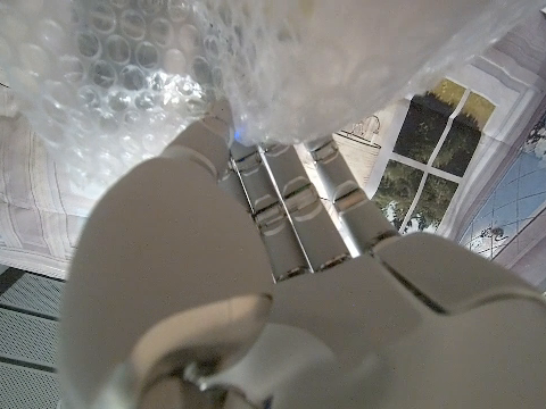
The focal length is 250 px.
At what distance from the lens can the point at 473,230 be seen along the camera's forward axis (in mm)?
558

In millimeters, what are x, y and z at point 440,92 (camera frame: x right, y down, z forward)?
(263, -161, 411)

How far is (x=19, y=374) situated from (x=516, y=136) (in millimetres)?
1699

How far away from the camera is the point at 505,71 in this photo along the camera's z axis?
1.383ft

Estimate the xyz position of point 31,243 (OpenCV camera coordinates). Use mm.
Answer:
(-532, 80, 539)

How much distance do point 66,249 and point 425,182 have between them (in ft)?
2.45

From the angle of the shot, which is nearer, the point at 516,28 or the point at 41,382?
the point at 516,28

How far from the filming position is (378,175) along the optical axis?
43.2cm

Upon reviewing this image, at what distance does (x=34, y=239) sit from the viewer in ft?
1.74

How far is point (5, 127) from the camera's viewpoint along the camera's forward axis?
44.8cm

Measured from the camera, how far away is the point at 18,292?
117.0 centimetres

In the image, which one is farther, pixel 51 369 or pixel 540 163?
pixel 51 369

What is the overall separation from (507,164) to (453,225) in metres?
0.14

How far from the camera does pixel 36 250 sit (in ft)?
1.80

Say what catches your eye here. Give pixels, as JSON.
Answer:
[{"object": "bubble wrap", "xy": [168, 68]}]

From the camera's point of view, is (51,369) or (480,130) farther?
(51,369)

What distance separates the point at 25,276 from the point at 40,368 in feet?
1.55

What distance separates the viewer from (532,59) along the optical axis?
0.42 m
